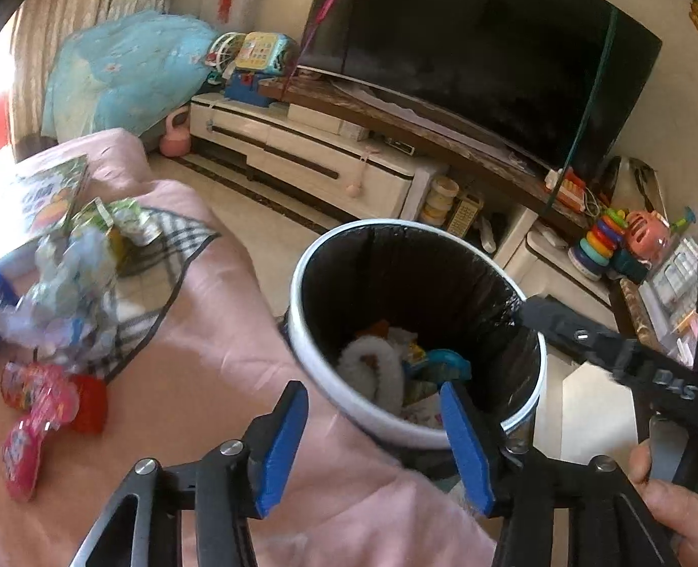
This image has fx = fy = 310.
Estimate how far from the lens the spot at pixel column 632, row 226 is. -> 70.1 cm
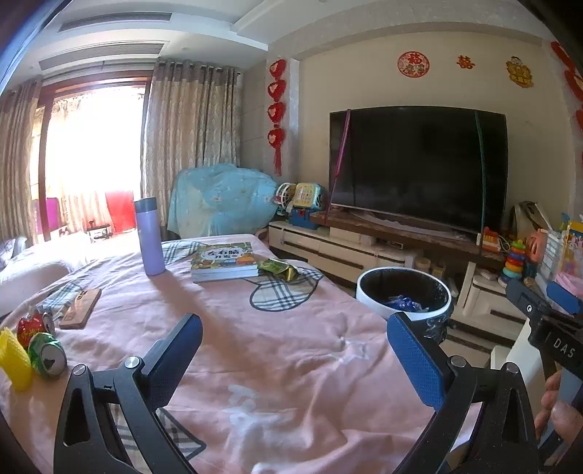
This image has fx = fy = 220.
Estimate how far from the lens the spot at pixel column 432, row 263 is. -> 111.2 cm
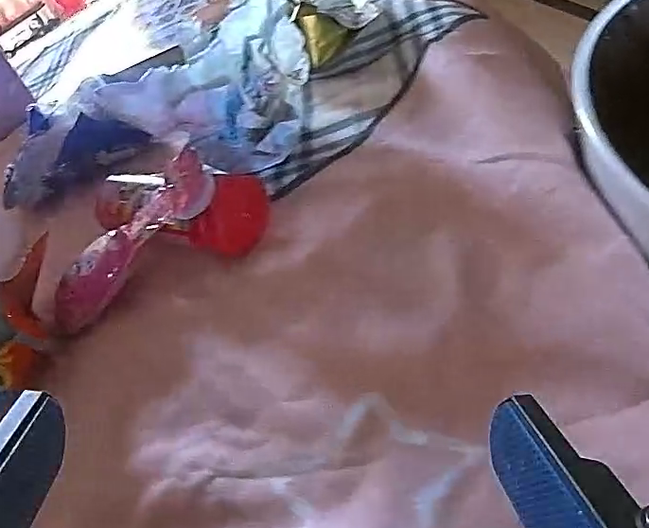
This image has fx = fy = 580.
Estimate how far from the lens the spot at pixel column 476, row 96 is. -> 22.9 cm
